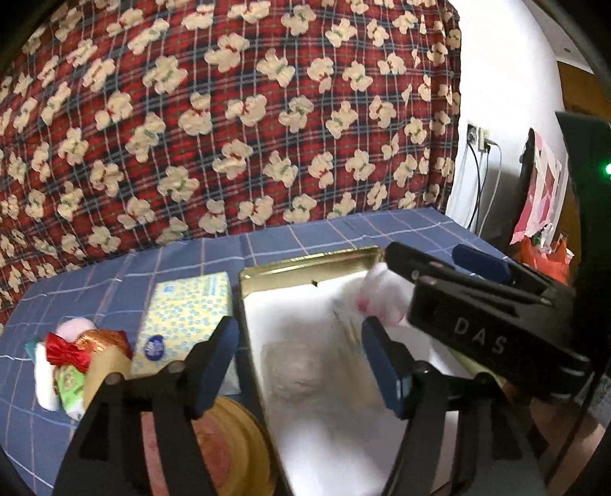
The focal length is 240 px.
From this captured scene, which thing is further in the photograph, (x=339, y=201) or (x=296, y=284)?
(x=339, y=201)

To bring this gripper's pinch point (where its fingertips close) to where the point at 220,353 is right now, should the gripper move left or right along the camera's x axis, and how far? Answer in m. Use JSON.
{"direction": "left", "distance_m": 0.034}

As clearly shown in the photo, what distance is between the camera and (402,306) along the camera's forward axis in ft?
0.671

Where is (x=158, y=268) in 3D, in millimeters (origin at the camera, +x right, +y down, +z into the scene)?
(-245, 12, 355)

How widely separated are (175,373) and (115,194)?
0.411m

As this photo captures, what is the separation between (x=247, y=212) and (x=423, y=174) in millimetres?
485

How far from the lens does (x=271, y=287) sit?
29.2cm

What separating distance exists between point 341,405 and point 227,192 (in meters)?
0.392

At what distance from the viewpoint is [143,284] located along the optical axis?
1.042 feet

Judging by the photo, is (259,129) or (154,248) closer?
(259,129)

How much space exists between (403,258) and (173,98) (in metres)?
0.403

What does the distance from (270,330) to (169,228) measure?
0.308 meters

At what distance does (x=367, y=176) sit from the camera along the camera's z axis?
19.84 inches

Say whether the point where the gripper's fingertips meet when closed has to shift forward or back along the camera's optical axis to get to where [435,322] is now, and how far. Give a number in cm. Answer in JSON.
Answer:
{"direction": "back", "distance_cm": 5.5}

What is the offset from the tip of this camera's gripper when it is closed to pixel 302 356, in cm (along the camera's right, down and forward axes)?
(0.4, 5.8, 8.4)

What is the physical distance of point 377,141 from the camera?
0.460 meters

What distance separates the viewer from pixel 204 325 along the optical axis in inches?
7.45

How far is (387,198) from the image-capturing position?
0.560 meters

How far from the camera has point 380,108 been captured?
0.418 meters

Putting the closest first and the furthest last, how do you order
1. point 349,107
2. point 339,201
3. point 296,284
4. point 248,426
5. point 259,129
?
point 248,426 < point 296,284 < point 259,129 < point 349,107 < point 339,201

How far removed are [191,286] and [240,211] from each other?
25.5 cm

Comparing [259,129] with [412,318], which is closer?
[412,318]

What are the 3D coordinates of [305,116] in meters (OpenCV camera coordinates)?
(0.012, -0.278, 0.387)

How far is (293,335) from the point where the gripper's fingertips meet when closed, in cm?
11.7

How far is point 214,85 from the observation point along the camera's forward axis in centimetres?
28.9

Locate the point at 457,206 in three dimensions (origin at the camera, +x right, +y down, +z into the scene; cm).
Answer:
(56.6, -19.3, 67.8)

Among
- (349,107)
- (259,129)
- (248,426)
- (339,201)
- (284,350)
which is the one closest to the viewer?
(248,426)
